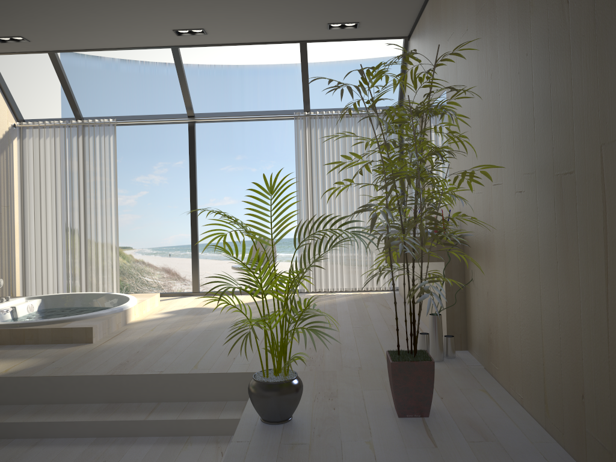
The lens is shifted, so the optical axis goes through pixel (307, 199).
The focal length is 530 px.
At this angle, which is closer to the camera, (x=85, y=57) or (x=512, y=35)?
(x=512, y=35)

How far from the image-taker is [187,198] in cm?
1620

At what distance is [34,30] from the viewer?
5.05 metres

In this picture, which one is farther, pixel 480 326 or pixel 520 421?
pixel 480 326

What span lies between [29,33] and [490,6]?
436cm

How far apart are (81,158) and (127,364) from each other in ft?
11.5

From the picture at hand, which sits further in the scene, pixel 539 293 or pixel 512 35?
pixel 512 35

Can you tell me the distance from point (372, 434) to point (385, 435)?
0.06m

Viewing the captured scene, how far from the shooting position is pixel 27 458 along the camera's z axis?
2760mm

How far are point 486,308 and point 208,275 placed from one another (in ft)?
45.6

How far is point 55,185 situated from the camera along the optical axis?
20.4ft

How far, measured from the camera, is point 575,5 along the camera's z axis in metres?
1.92

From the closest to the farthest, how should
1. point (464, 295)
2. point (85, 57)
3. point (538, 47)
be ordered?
point (538, 47), point (464, 295), point (85, 57)

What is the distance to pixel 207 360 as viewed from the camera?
139 inches

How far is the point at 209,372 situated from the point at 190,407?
0.23 meters

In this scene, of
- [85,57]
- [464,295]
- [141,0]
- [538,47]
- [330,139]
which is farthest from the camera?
[85,57]

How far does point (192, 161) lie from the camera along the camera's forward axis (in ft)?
20.7

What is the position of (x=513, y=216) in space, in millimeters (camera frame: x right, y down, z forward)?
(1012, 88, 2622)

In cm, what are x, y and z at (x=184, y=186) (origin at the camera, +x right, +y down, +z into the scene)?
(-374, -37, 1619)

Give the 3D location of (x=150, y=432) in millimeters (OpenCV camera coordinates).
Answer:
(-880, 1307, 2978)

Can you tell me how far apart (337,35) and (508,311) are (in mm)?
3624

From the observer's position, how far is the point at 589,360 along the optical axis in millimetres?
1893

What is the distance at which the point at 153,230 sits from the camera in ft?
52.0
